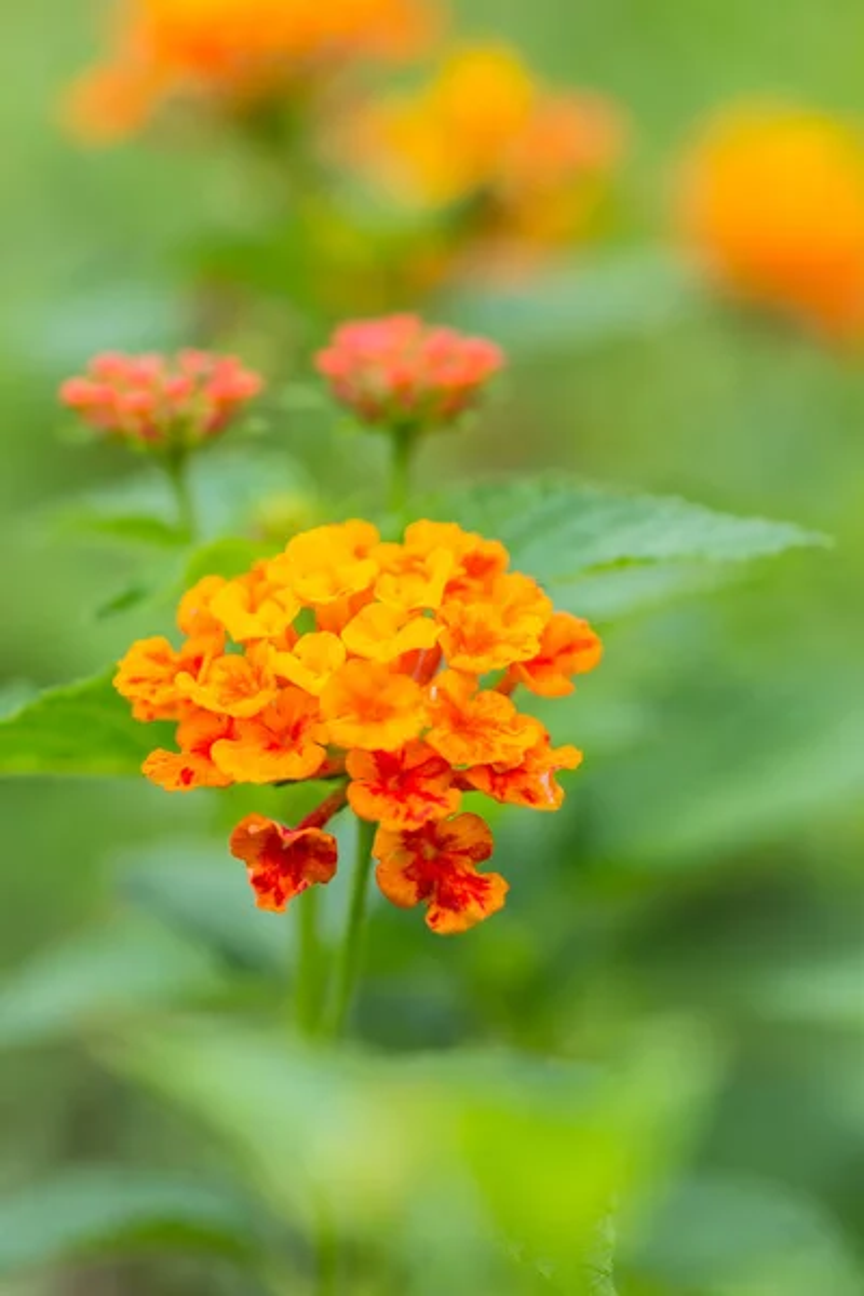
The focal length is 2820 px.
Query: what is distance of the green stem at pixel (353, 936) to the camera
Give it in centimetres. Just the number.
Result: 22.6
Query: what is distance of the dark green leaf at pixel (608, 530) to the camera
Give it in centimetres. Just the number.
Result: 23.8
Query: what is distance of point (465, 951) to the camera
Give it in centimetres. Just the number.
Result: 30.3
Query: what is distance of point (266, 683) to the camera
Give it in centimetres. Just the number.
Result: 21.4
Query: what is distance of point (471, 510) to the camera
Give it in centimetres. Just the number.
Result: 24.8
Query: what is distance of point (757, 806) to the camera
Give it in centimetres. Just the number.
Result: 29.9
